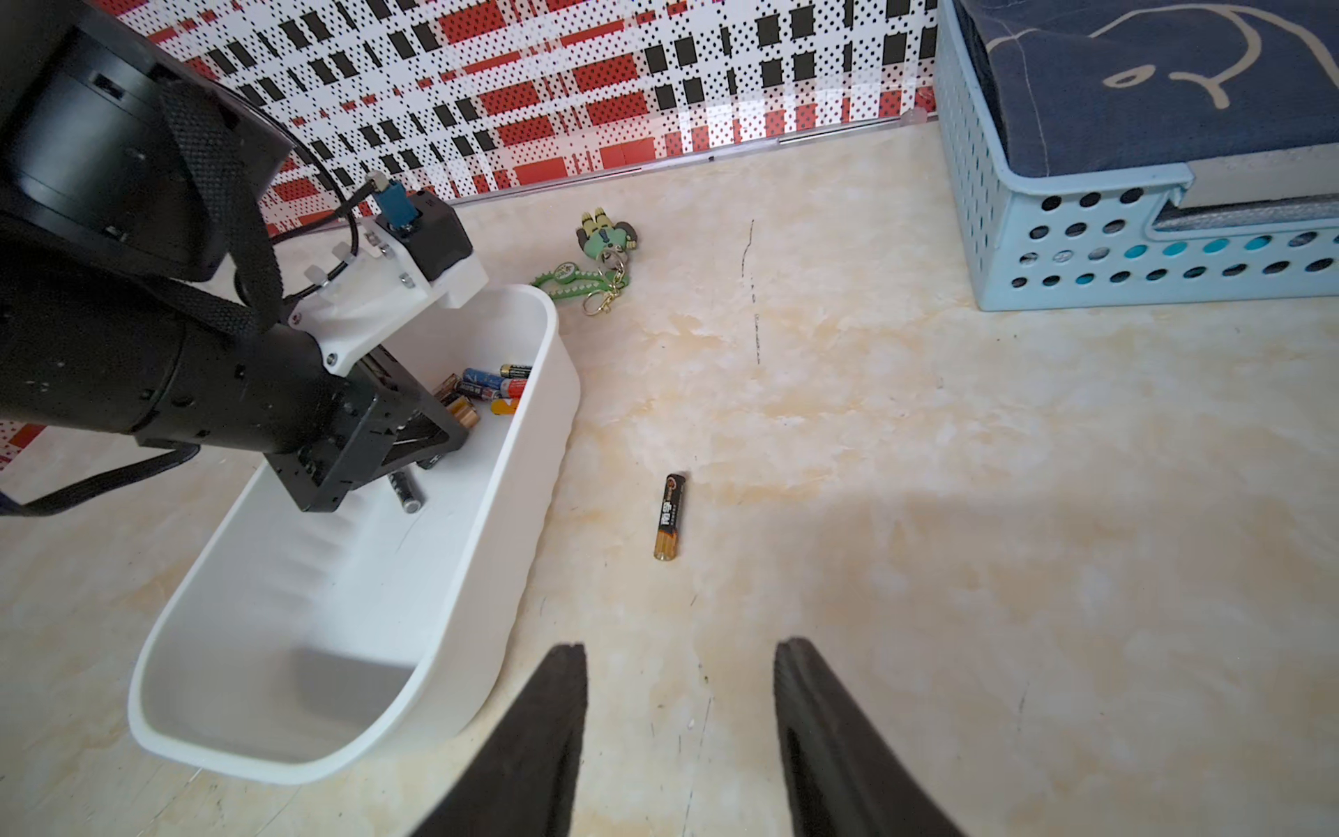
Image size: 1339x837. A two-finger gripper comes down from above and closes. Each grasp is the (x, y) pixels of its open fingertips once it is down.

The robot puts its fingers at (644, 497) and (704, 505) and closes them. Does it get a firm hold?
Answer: Yes

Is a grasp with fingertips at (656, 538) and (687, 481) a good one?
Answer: No

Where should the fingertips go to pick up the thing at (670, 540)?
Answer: [[644, 515], [701, 521]]

